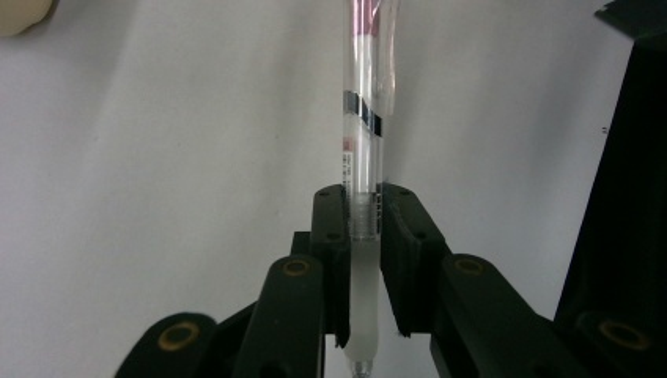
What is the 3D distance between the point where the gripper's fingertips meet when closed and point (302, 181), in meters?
0.05

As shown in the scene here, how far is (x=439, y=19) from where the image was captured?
0.16m

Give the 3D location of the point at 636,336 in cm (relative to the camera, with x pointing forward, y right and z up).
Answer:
(5.3, 4.8, -2.3)

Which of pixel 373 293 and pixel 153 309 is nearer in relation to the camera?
pixel 373 293

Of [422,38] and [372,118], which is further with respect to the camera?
[422,38]

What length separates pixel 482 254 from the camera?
151mm

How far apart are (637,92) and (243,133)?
0.18m

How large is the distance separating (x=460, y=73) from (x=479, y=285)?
123 millimetres

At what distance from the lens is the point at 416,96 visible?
6.13 inches

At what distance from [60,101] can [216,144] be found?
75 millimetres

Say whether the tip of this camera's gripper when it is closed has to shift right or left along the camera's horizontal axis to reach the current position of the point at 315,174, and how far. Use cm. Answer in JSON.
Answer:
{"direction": "left", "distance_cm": 1.8}

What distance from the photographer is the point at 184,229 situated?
15.2cm

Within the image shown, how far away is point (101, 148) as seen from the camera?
0.15 metres

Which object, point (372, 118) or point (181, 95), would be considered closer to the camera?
point (372, 118)

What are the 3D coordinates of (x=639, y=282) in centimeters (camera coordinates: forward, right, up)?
(15.2, 13.8, -4.2)

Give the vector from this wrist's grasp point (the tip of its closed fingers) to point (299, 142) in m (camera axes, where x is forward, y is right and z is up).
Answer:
(0.042, -0.025, 0.027)

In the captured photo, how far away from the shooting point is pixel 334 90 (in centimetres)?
15.6

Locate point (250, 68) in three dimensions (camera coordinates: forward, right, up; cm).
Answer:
(15.6, -3.7, 5.5)

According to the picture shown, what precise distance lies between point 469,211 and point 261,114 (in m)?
0.10

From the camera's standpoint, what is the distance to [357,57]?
0.08 meters

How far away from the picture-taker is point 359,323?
0.09m

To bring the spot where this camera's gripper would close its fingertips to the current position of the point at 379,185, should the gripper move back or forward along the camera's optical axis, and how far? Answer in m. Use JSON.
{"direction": "back", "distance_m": 0.024}

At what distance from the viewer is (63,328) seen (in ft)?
0.49

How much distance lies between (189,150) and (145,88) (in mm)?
36

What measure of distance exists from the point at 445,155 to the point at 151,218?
0.445 ft
